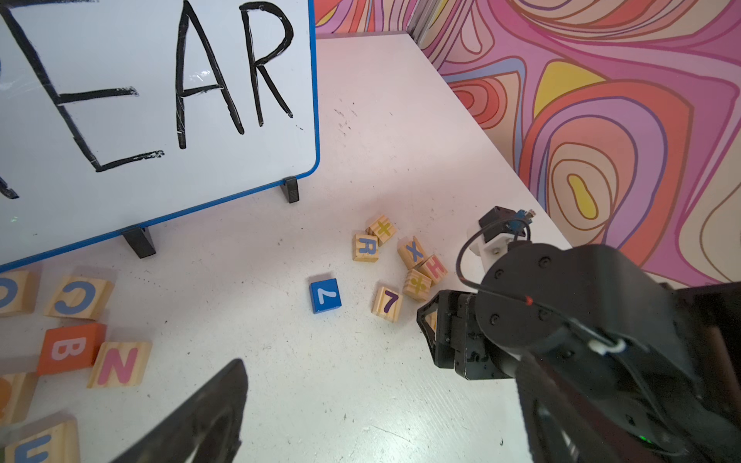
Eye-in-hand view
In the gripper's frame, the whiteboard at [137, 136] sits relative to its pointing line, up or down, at 0.056 metres up.
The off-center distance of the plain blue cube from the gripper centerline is 0.051 metres to the left.
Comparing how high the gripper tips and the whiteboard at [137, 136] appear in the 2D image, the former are lower.
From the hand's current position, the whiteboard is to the left.
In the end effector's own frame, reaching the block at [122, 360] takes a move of 0.198 metres to the left, 0.093 metres down and 0.076 metres forward.
